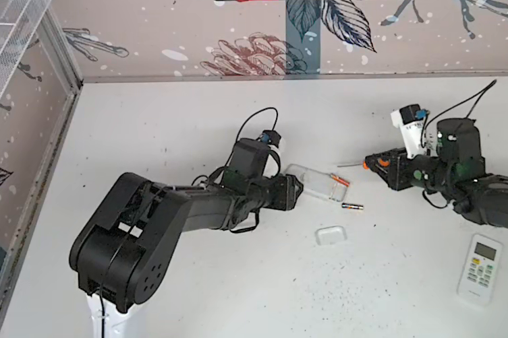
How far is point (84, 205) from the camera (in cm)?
102.8
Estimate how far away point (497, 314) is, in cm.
85.7
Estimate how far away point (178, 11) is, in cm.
113.6
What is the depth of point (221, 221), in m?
0.73
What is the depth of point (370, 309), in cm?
87.2
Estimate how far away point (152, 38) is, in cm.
118.8
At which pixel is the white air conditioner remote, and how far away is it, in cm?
(479, 272), 89.4 cm
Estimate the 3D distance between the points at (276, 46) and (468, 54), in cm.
48.4
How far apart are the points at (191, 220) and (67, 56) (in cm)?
77.5
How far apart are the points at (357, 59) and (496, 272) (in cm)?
59.1
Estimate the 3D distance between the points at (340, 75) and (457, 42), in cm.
30.0
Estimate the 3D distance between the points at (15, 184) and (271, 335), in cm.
61.9
